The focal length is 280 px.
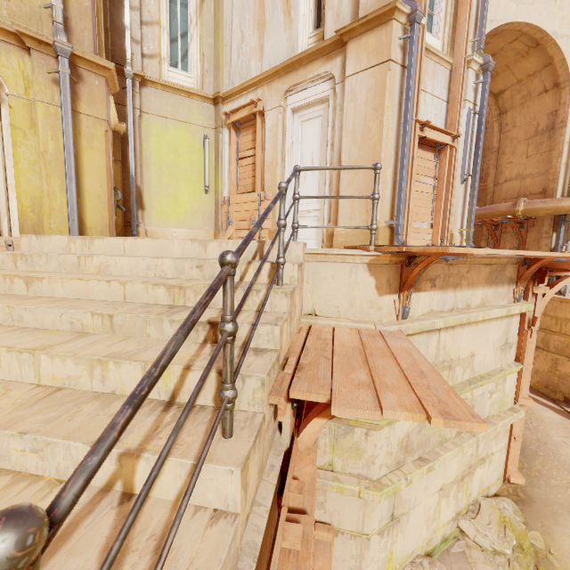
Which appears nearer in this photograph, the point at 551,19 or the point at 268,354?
the point at 268,354

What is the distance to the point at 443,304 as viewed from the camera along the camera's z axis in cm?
427

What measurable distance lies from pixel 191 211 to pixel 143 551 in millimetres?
9028

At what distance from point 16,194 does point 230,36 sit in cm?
801

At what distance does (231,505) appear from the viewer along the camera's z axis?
4.45 feet

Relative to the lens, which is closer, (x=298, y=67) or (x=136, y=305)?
(x=136, y=305)

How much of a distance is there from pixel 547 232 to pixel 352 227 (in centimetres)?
1014

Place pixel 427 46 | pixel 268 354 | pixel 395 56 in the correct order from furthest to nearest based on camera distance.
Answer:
pixel 427 46, pixel 395 56, pixel 268 354

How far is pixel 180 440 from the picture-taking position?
4.98 feet

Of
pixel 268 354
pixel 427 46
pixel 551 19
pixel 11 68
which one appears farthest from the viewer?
pixel 551 19

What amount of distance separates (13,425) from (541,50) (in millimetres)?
14890

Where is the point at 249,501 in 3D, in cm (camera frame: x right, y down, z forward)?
(-19, 116, 153)

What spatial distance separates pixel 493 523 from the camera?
511 cm

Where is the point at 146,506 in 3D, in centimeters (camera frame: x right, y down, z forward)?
(-67, 107, 138)

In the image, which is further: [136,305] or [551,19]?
[551,19]

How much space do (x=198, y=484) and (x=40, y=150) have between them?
5664 millimetres

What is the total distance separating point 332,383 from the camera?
6.76 ft

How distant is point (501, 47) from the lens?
31.3 feet

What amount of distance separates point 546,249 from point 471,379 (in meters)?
7.95

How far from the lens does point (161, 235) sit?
8.76m

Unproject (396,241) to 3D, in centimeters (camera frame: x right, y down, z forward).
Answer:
(235, -91, 599)

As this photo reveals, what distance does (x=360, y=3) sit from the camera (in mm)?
6051

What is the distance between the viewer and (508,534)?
4977 millimetres
